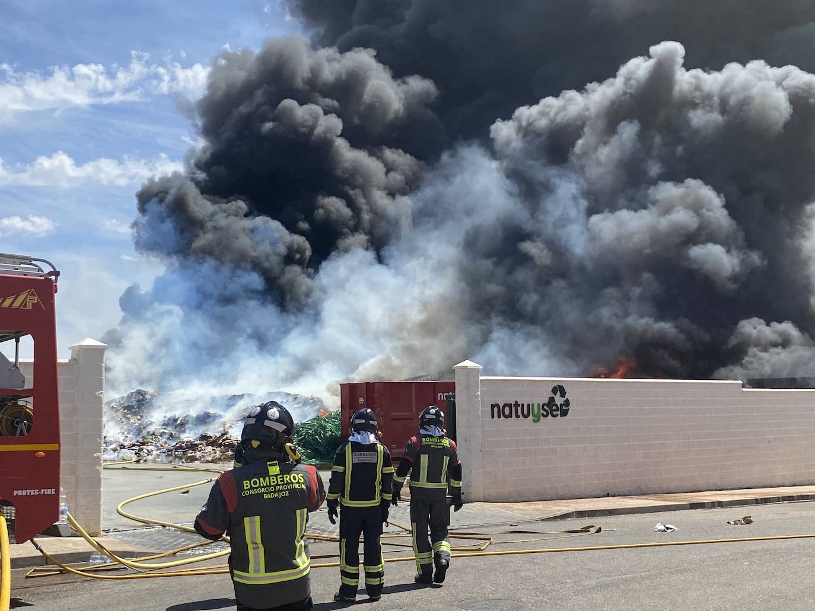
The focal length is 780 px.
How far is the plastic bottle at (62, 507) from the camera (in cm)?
819.9
